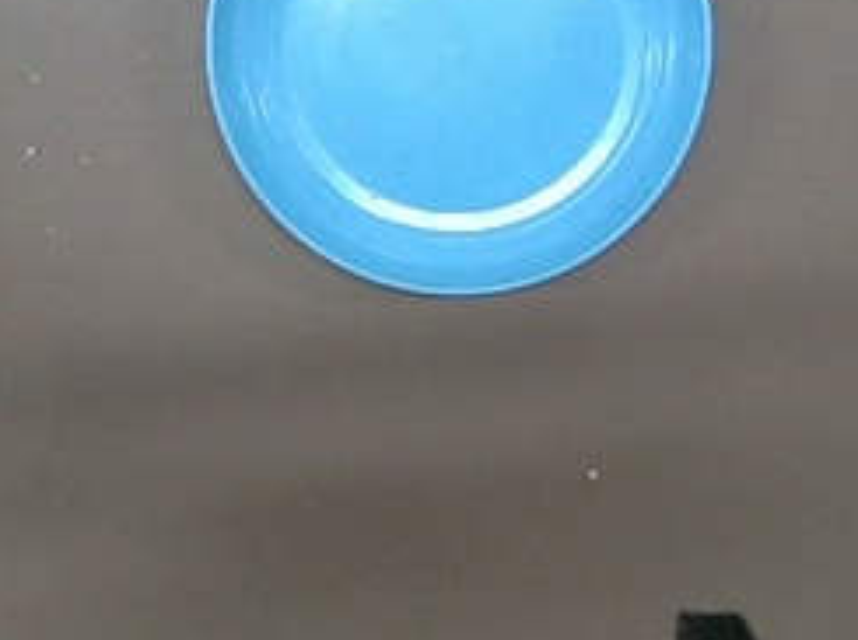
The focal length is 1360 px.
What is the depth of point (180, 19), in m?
0.556
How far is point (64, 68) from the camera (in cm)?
55.7
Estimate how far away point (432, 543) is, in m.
0.570
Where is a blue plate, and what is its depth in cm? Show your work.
Location: (460, 19)
Opposite edges: (208, 41), (709, 41)
Span in pixels = 709 - 208 = 501 px
True span ≈ 19.7 cm
Distance = focal length * true span / span in pixels = 1360 * 19.7 / 501 = 53.5 cm
